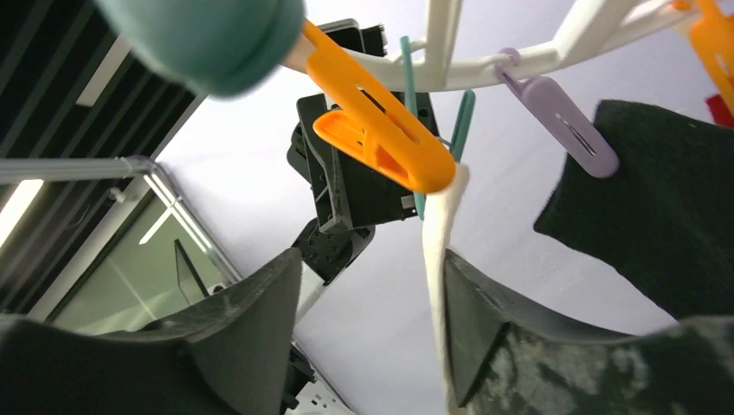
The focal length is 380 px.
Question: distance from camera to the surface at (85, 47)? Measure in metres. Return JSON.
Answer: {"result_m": 1.739}

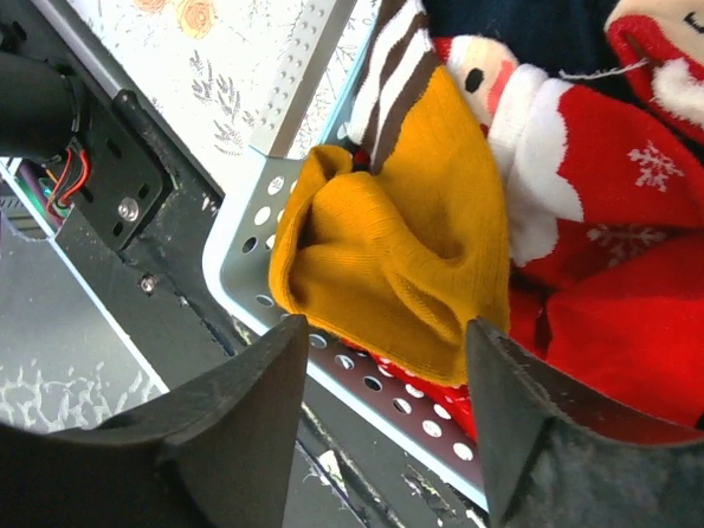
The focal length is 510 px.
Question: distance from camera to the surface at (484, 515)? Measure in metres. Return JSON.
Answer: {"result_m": 0.274}

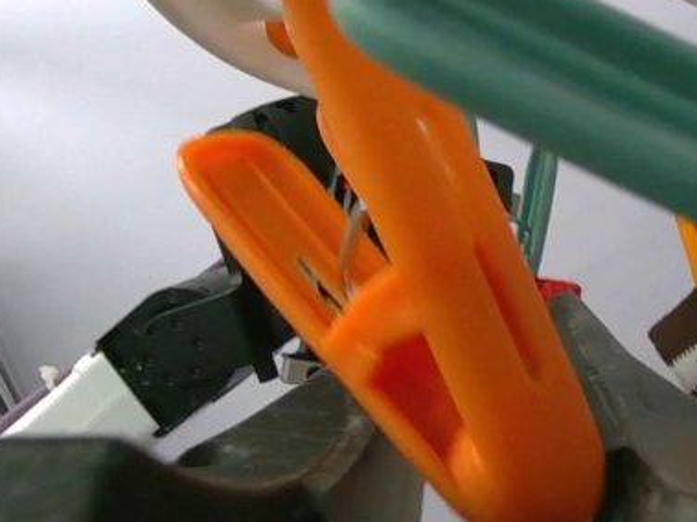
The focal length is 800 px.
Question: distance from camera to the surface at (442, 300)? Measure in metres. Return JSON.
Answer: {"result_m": 0.085}

